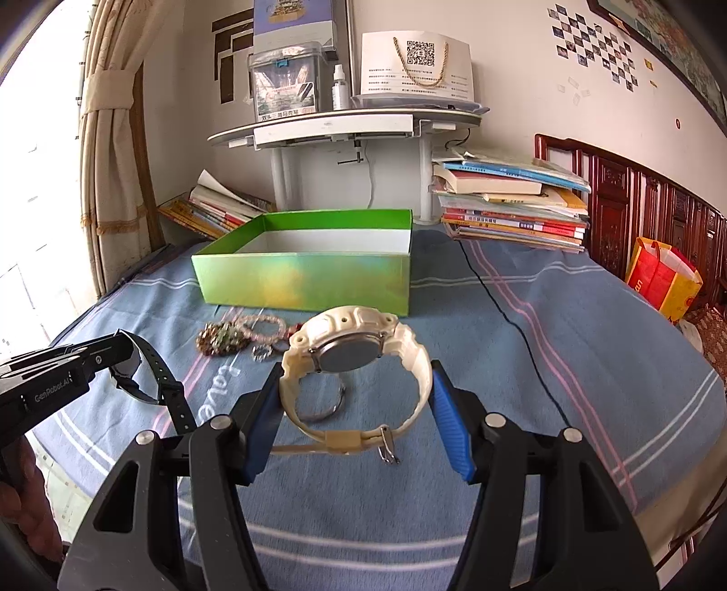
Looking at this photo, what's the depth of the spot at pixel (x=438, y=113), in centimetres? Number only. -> 34.5
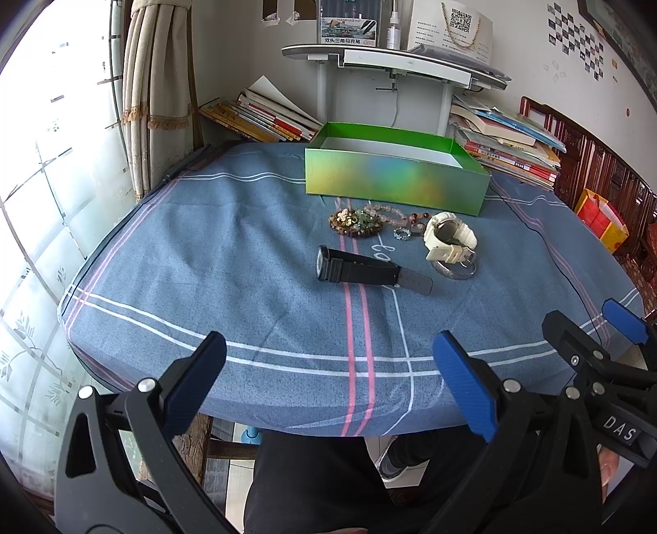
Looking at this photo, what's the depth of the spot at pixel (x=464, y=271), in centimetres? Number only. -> 25.6
